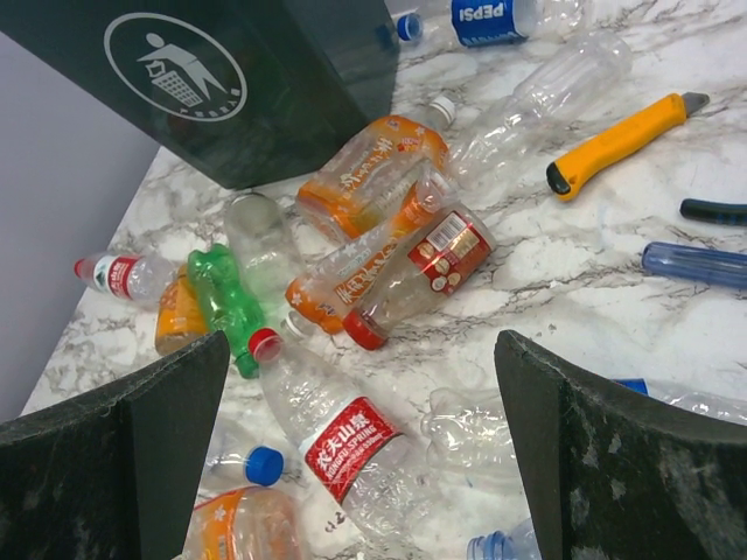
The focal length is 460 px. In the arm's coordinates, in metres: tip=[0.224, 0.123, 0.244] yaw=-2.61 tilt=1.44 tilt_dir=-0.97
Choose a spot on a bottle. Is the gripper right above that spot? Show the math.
Bottle: pixel (441, 256)
Where the gripper would land: (523, 460)
Error right in the picture ≈ -0.028 m
Error up in the picture ≈ 0.155 m
Picture right, in the arm's axes = (cos(yaw), sin(yaw)) = (cos(-2.61), sin(-2.61)) = (-0.862, -0.507)
Picture up, in the arm's axes = (-sin(yaw), cos(yaw)) = (0.507, -0.862)
Move = error right × picture right + error up × picture up = -0.028 × (-0.862, -0.507) + 0.155 × (0.507, -0.862) = (0.103, -0.119) m
Target = tip + move = (0.224, 0.123) + (0.103, -0.119) = (0.327, 0.004) m
Length of the move = √(0.103² + (-0.119)²) = 0.157 m
Lined up (within 0.02 m)? 0.157 ≥ 0.02, so no
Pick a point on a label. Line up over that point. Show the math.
Label: pixel (335, 454)
Where the gripper would land: (523, 460)
Error right in the picture ≈ -0.125 m
Error up in the picture ≈ 0.009 m
Picture right, in the arm's axes = (cos(yaw), sin(yaw)) = (cos(-2.61), sin(-2.61)) = (-0.862, -0.507)
Picture up, in the arm's axes = (-sin(yaw), cos(yaw)) = (0.507, -0.862)
Move = error right × picture right + error up × picture up = -0.125 × (-0.862, -0.507) + 0.009 × (0.507, -0.862) = (0.112, 0.056) m
Target = tip + move = (0.224, 0.123) + (0.112, 0.056) = (0.336, 0.179) m
Length of the move = √(0.112² + 0.056²) = 0.125 m
Lined up before moving (within 0.02 m)? 0.125 ≥ 0.02, so no
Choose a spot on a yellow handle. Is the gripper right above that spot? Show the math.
Yellow handle: pixel (569, 174)
Where the gripper would land: (523, 460)
Error right in the picture ≈ 0.082 m
Error up in the picture ≈ 0.215 m
Picture right, in the arm's axes = (cos(yaw), sin(yaw)) = (cos(-2.61), sin(-2.61)) = (-0.862, -0.507)
Picture up, in the arm's axes = (-sin(yaw), cos(yaw)) = (0.507, -0.862)
Move = error right × picture right + error up × picture up = 0.082 × (-0.862, -0.507) + 0.215 × (0.507, -0.862) = (0.038, -0.227) m
Target = tip + move = (0.224, 0.123) + (0.038, -0.227) = (0.262, -0.104) m
Length of the move = √(0.038² + (-0.227)²) = 0.230 m
Lined up (within 0.02 m)? 0.230 ≥ 0.02, so no
